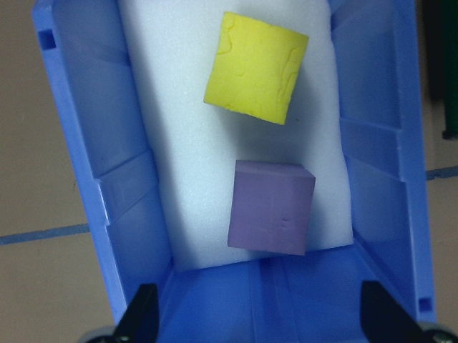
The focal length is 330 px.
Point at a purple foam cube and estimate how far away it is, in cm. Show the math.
Position in the image: (271, 207)
Opposite edges: (232, 203), (311, 211)
Apparent span = sqrt((311 - 232)^2 + (211 - 203)^2) = 79 px
Actual span ≈ 5.7 cm
Distance = focal length * actual span / apparent span = 330 * 5.7 / 79 = 23.8 cm
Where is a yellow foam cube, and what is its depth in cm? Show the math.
Position in the image: (255, 66)
Opposite edges: (241, 113), (267, 24)
Apparent span = sqrt((267 - 241)^2 + (113 - 24)^2) = 93 px
Actual span ≈ 6.0 cm
Distance = focal length * actual span / apparent span = 330 * 6.0 / 93 = 21.3 cm
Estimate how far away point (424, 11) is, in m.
0.290
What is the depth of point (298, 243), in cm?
24.5
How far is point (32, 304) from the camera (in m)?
0.374
